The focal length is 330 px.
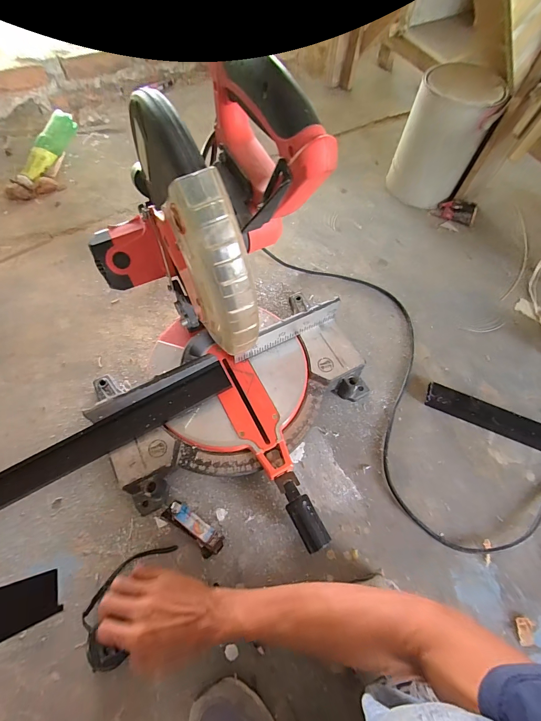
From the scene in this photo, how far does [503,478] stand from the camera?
0.576 meters

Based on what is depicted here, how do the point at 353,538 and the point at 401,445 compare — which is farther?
the point at 401,445

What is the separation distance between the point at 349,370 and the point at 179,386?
0.932ft

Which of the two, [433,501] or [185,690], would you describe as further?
[433,501]

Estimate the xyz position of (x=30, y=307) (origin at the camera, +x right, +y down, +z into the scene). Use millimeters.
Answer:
(-489, -108, 682)

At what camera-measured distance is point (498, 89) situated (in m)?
0.689

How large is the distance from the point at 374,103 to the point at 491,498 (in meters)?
1.135

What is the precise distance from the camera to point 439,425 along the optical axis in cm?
60.9

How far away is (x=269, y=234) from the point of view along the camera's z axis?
15.36 inches

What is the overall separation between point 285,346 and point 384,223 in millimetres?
465

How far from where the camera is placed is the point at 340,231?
817mm

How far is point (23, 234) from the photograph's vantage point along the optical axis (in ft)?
2.490

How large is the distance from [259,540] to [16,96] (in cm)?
122.1

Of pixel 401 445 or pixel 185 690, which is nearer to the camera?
pixel 185 690

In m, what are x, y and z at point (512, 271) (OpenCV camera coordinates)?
(0.561, -0.207, 0.775)

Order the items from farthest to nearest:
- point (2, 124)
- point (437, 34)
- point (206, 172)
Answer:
point (437, 34)
point (2, 124)
point (206, 172)

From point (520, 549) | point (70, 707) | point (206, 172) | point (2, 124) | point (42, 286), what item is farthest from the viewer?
point (2, 124)

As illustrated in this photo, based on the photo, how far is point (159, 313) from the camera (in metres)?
0.694

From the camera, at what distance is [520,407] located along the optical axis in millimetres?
635

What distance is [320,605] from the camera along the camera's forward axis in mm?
363

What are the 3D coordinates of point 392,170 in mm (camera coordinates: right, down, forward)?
(313, -488, 857)

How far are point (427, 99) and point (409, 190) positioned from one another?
17.9 centimetres

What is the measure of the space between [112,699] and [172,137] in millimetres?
651
